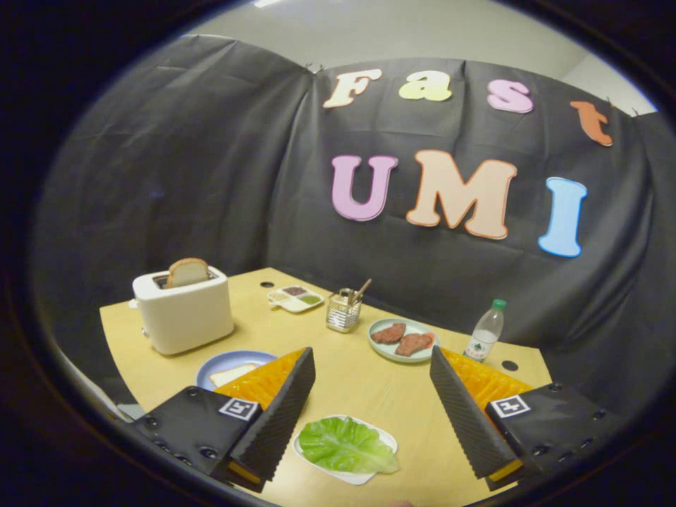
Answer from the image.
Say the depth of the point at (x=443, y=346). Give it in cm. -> ~58 centimeters
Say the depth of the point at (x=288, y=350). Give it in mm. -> ~510 millimeters
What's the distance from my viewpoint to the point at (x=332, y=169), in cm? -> ~95 centimeters
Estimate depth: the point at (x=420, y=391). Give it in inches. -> ~15 inches
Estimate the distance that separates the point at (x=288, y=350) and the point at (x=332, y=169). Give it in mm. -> ~815 millimeters
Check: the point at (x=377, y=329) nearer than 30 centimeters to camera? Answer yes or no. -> no
